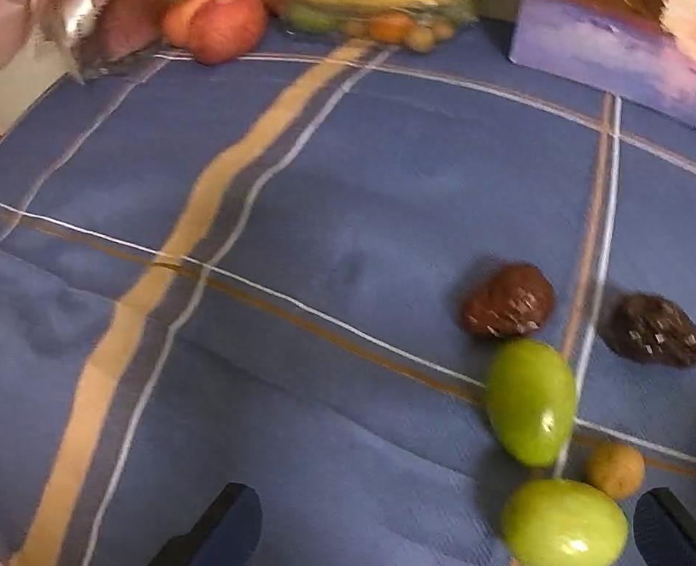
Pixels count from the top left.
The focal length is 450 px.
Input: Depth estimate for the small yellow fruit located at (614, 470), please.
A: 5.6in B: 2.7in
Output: A
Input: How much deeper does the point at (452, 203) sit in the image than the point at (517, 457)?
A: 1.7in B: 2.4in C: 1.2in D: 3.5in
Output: D
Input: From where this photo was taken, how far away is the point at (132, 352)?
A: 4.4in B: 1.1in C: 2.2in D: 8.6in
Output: D
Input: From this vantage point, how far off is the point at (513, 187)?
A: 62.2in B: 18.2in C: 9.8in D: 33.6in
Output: C
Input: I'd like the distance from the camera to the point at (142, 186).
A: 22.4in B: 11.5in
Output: B
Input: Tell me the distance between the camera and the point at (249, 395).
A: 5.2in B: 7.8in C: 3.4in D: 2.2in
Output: B
